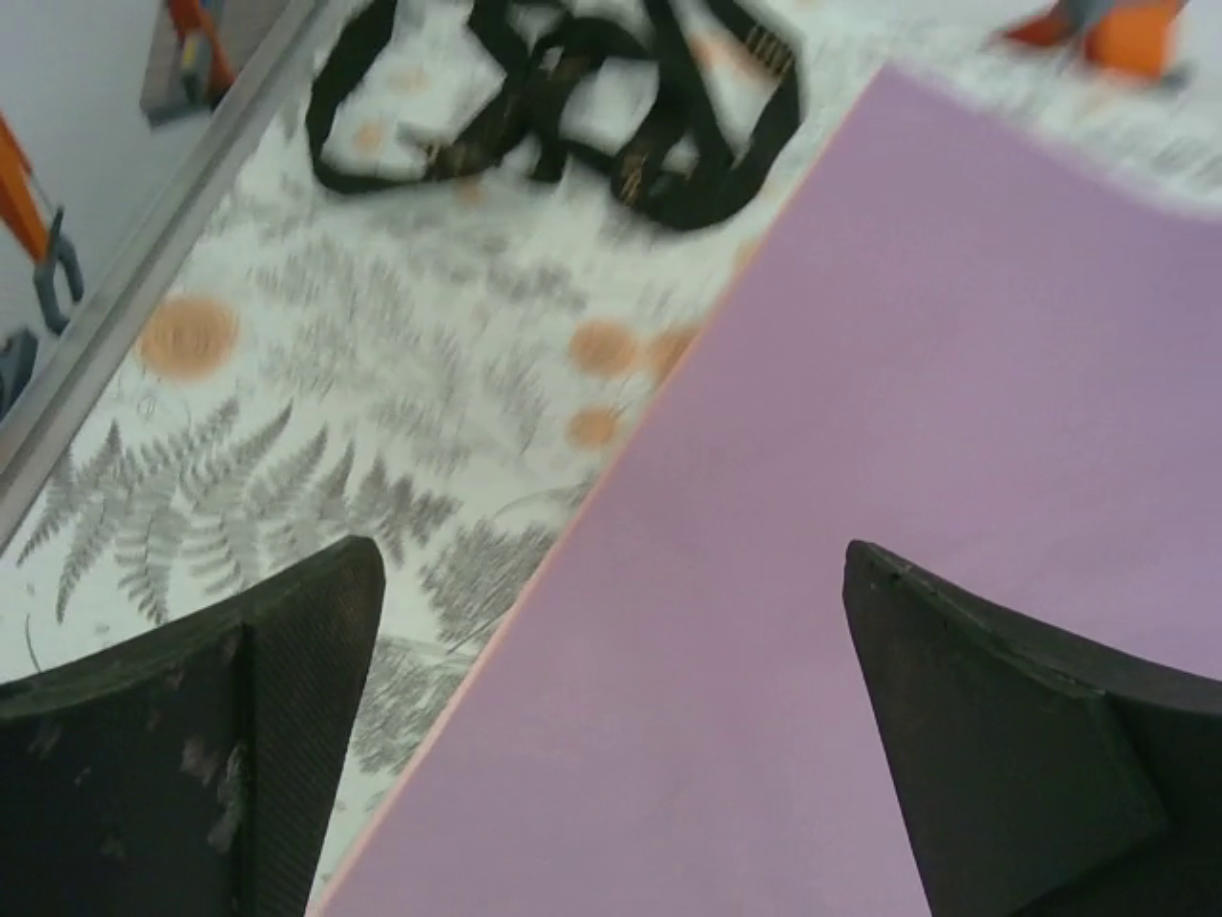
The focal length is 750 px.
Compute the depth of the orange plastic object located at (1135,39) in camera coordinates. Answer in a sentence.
Measured from the camera, the orange plastic object located at (1135,39) is 43.5 cm away.
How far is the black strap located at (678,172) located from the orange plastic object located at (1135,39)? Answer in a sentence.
The distance from the black strap located at (678,172) to the orange plastic object located at (1135,39) is 30.2 cm.
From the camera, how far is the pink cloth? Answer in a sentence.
The image puts the pink cloth at a depth of 35.2 cm.
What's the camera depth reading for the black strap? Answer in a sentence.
The black strap sits 36.8 cm from the camera.
